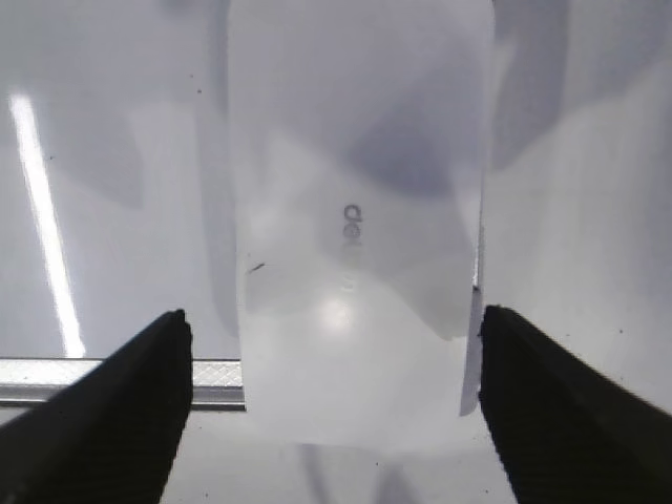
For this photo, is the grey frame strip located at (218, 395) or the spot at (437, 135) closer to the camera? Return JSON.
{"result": "spot at (437, 135)"}
